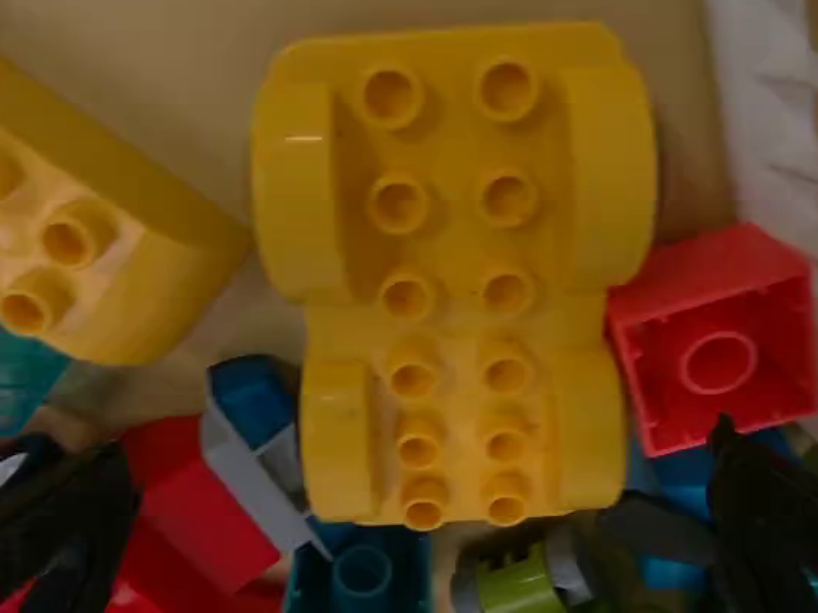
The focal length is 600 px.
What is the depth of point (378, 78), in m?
0.084
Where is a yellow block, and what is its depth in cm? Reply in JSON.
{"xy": [59, 220], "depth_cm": 9.0}
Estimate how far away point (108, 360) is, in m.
0.105
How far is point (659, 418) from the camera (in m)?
0.111
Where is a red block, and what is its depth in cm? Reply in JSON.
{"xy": [718, 348], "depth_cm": 10.8}
